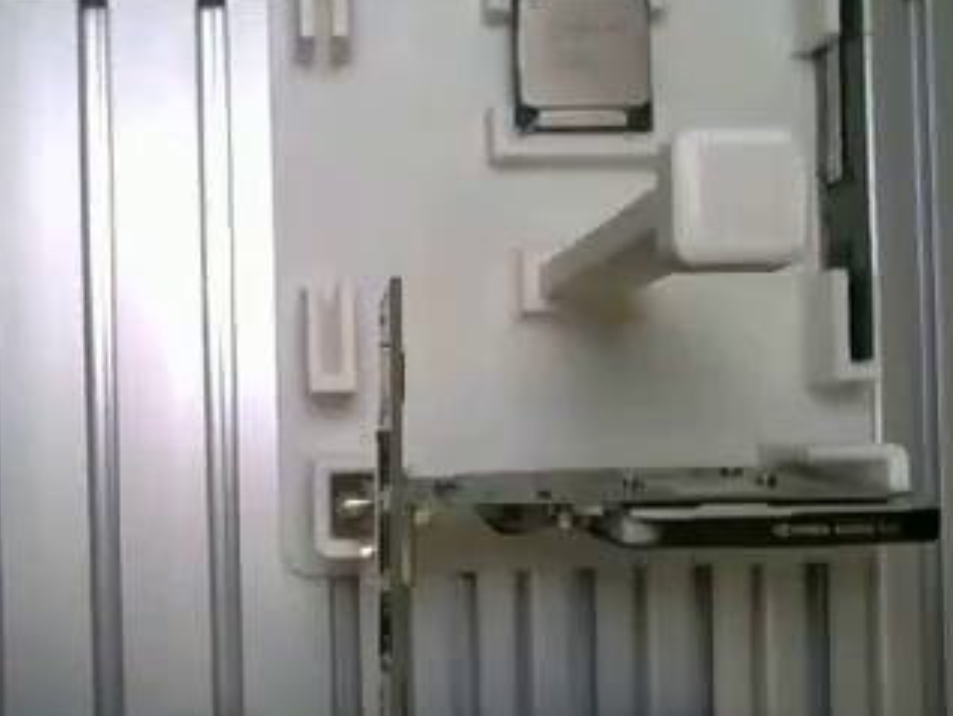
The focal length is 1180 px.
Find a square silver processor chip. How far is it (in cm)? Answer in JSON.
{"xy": [582, 22], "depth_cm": 37.6}
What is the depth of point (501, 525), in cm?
31.8
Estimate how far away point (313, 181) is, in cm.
38.7
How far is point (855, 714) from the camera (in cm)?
39.7
